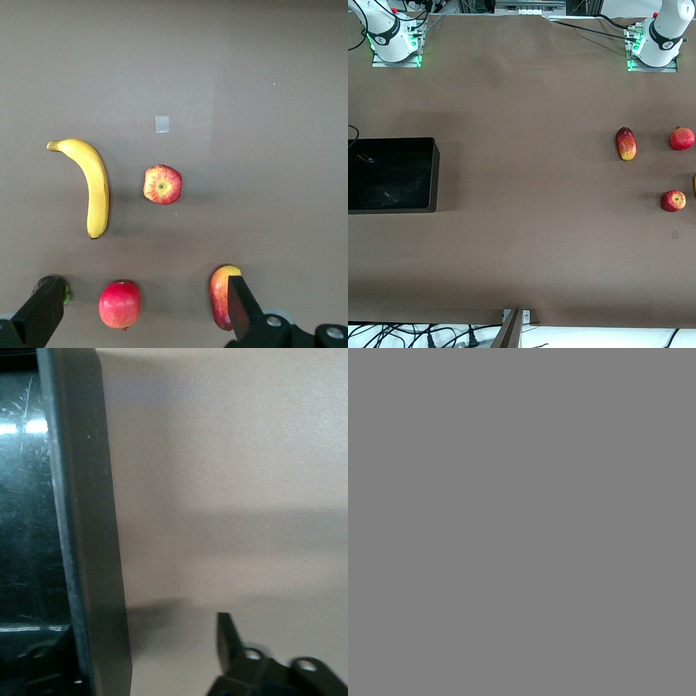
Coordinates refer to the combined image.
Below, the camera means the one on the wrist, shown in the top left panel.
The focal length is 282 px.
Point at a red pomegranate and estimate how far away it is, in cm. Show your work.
Pixel: (119, 305)
Opposite edges: (98, 301), (141, 307)
Size in pixels = √((141 - 98)² + (307 - 301)²) = 43 px
True size ≈ 7.6 cm
Distance from the camera = focal length × true size / size in pixels = 282 × 7.6 / 43 = 49.8 cm
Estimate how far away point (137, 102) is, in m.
0.504
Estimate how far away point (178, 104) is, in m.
0.506
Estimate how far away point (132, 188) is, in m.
0.522
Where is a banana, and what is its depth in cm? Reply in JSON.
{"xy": [96, 187], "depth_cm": 48.4}
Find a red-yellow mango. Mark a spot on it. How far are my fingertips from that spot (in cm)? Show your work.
Where the fingertips would meet: at (147, 283), depth ≈ 16.4 cm
Red-yellow mango: at (220, 294), depth ≈ 50.3 cm
Forward = object depth - fingertip depth = 50.3 - 16.4 = 33.9 cm
Right of the fingertips ≈ 11.0 cm
Down from the fingertips ≈ 14.8 cm
Distance = √(forward² + right² + down²) = √(33.9² + 11.0² + 14.8²) = 38.6 cm
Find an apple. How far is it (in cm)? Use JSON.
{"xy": [162, 185], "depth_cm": 46.4}
